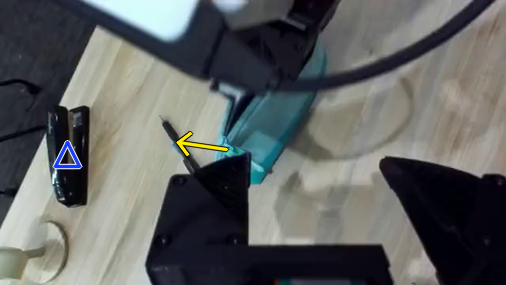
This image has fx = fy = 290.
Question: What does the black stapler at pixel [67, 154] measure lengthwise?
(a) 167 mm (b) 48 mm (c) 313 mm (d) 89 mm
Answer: (a) 167 mm

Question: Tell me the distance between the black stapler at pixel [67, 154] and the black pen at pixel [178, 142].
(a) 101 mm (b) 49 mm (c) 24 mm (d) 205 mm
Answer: (d) 205 mm

